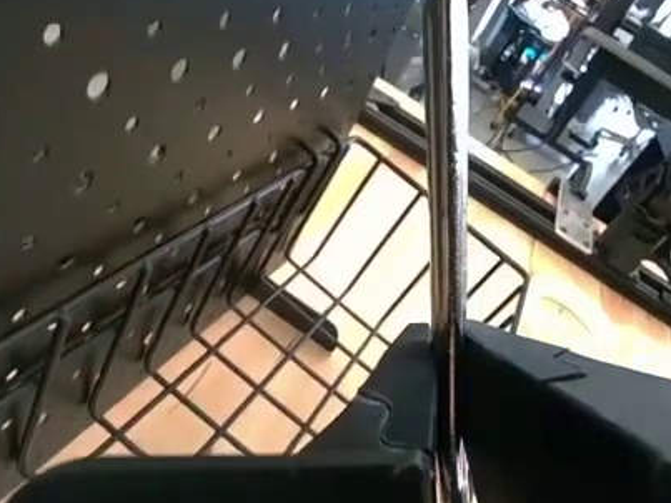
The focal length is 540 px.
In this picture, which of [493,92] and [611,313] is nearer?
[611,313]

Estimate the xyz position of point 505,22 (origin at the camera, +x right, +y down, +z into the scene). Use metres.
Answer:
(1.110, -1.495, 3.410)

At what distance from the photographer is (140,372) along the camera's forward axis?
0.252m

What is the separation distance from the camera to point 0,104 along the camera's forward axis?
0.351 ft

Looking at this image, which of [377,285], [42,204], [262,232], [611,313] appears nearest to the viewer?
[42,204]

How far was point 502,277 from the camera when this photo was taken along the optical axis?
51.4 cm

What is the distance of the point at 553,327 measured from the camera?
479 millimetres

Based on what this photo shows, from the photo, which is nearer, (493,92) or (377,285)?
(377,285)

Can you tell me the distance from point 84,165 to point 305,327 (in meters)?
0.230

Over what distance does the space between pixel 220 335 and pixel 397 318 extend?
14.2cm

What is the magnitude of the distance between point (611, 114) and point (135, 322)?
370.0cm

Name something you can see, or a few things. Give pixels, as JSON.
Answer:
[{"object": "silver wrench", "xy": [442, 200]}]

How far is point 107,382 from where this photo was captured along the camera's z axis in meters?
0.229

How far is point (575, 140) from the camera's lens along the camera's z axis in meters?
3.392

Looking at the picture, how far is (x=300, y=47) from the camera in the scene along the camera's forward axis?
19.5 cm

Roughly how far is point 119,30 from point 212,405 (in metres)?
0.211

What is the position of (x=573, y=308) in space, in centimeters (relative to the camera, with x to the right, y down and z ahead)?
(23.9, 5.8, 51.6)

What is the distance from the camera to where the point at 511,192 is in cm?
64.9
